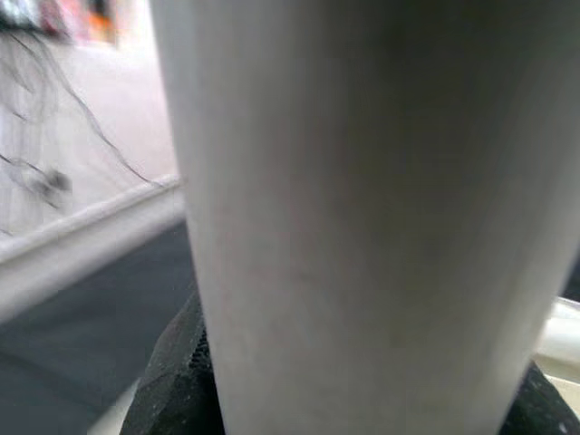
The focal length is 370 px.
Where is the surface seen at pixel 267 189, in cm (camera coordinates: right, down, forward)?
(-0.3, -0.3, 4.5)

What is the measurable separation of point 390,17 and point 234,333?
4.8 centimetres

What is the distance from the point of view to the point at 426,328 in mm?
50

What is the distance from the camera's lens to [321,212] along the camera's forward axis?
44 mm

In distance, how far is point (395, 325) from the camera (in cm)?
5.0

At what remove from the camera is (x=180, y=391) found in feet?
0.199

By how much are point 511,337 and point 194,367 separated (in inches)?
2.02

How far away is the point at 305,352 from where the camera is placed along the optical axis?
0.177 feet

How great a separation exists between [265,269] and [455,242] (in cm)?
2.4

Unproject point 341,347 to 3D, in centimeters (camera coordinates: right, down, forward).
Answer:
(0.7, 1.9, 5.2)

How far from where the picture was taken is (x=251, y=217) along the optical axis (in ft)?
0.158

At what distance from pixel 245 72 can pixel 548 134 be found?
35 millimetres

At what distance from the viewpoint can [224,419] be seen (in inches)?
2.60

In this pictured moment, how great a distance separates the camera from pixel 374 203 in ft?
0.139

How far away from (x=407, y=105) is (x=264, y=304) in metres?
0.033

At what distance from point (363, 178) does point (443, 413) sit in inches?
1.69

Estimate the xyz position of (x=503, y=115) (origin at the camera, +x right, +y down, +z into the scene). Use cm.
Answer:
(2.3, -1.0, 3.9)

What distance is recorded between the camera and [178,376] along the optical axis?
62mm
